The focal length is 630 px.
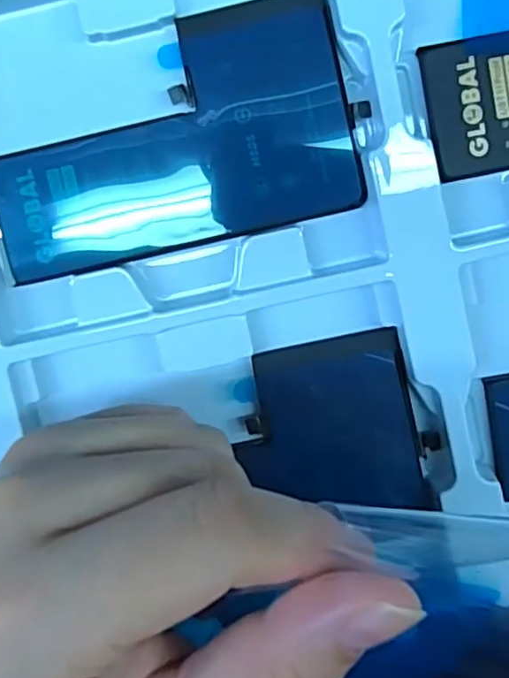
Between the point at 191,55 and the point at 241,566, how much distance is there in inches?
5.29

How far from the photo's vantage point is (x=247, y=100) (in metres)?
0.175

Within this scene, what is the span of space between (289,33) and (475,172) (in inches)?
2.70

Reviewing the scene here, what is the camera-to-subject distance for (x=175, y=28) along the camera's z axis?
17.1 cm

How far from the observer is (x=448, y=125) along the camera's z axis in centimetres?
17.8

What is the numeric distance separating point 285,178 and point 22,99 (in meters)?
0.083

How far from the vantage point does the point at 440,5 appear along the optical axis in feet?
0.573

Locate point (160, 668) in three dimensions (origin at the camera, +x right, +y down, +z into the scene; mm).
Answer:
(-20, 66, 140)

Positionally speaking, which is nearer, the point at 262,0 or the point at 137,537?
the point at 137,537

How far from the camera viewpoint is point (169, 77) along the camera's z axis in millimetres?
175

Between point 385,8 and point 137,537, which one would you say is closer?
point 137,537

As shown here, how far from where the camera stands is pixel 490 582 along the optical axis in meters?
0.203

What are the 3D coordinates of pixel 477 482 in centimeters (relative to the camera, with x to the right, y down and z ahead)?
(6.5, 4.0, 19.5)

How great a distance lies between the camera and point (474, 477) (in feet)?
0.641

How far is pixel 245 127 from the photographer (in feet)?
0.580

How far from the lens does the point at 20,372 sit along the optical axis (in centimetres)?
19.0

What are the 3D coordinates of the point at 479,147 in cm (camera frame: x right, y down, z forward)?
(6.6, -5.7, 17.9)

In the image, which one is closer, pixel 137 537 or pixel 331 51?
pixel 137 537

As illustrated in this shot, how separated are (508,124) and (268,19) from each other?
0.077 meters

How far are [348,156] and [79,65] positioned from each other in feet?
0.279

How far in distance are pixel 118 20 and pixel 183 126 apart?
0.035 m
